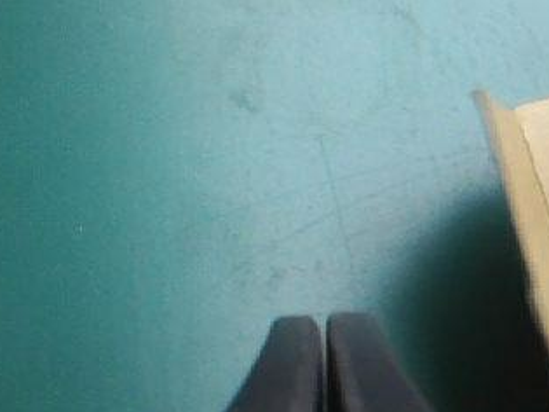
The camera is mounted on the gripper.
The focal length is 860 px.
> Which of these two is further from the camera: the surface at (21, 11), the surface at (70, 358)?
The surface at (21, 11)
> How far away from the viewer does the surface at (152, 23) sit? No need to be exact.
About 40 cm
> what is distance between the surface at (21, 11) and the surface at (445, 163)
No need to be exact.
About 20 cm
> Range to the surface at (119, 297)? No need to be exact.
About 35 cm
